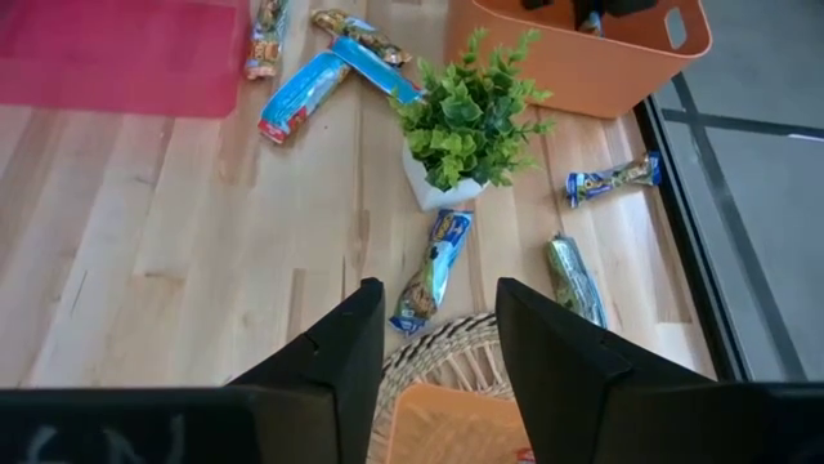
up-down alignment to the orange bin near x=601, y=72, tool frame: 5 cm up.
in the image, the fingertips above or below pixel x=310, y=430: Above.
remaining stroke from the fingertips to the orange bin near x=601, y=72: 38 cm.
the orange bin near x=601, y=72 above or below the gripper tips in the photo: Above.
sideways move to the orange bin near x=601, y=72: 19 cm right.
